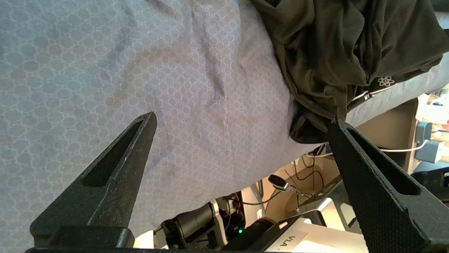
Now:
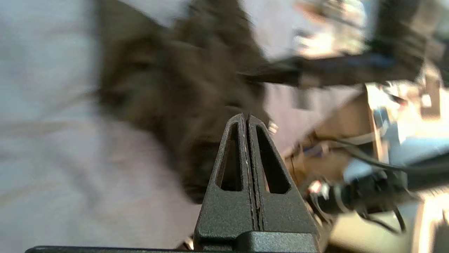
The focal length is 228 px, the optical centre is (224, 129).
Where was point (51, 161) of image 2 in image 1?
[199, 34]
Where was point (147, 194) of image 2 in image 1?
[257, 112]
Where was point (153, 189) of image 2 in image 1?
[263, 109]
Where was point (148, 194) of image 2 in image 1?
[258, 113]
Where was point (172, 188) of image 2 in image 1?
[274, 117]
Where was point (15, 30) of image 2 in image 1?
out of view
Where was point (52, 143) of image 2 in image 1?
[205, 14]
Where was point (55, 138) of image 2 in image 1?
[208, 10]
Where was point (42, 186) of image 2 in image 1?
[185, 56]
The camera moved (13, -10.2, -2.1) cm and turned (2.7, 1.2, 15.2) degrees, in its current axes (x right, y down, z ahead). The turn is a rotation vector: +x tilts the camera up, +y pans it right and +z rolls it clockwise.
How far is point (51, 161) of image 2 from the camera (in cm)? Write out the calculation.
Same point in image 1: (199, 34)
Lens distortion: small
Without the rotation = (199, 34) rotated by (-2.7, -1.2, -15.2) degrees = (172, 56)
Disparity in x = 172 - 51 = 121 px
Pixels from centre = 172 - 224 = -52 px
Depth = (focal length * move right - pixels from centre * move ahead) / disparity = (228 * 13 - (-52) * (-2.1)) / 121 = (2964 - 109.2) / 121 = 2854.8 / 121 = 23.6 cm
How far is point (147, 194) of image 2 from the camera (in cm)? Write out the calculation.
Same point in image 1: (257, 112)
Lens distortion: small
Without the rotation = (257, 112) rotated by (-2.7, -1.2, -15.2) degrees = (248, 115)
Disparity in x = 248 - 147 = 101 px
Pixels from centre = 248 - 224 = 24 px
Depth = (focal length * move right - pixels from centre * move ahead) / disparity = (228 * 13 - 24 * (-2.1)) / 101 = (2964 - (-50.4)) / 101 = 3014.4 / 101 = 29.8 cm
